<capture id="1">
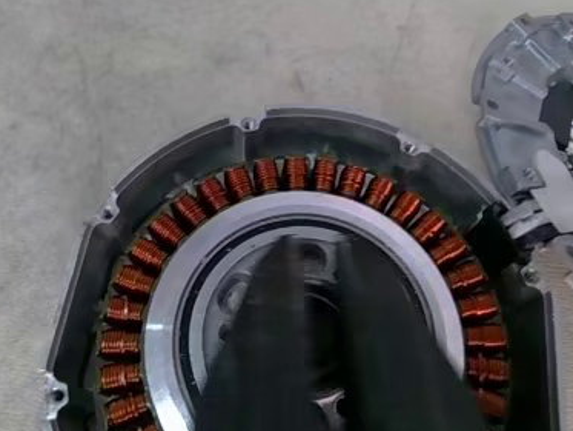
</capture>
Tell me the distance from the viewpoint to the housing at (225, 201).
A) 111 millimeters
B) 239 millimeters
A) 111 millimeters
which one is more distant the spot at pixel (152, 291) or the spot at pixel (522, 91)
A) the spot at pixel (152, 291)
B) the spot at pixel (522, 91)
B) the spot at pixel (522, 91)
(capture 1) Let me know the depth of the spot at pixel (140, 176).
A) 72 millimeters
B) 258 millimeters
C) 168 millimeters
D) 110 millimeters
D) 110 millimeters
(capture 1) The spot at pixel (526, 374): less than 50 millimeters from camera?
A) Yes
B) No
B) No
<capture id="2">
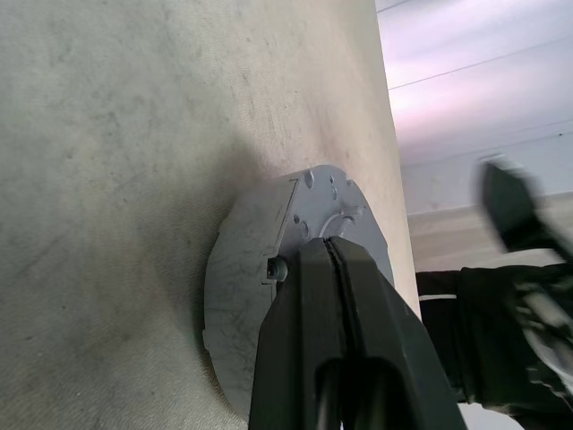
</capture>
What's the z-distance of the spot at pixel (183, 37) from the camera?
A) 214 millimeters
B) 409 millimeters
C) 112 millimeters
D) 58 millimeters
C) 112 millimeters
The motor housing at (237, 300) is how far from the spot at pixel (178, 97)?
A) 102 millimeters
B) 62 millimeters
B) 62 millimeters
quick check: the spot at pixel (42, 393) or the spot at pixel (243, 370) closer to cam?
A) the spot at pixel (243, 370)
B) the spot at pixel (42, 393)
B) the spot at pixel (42, 393)
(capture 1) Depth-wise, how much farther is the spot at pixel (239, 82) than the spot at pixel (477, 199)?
26 millimeters.
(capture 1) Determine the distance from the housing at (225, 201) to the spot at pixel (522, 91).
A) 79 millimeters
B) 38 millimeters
A) 79 millimeters
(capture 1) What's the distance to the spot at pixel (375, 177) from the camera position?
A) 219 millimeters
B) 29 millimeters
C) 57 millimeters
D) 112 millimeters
D) 112 millimeters
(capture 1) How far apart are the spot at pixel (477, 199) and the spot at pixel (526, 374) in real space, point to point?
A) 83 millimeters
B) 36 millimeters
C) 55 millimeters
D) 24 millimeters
B) 36 millimeters
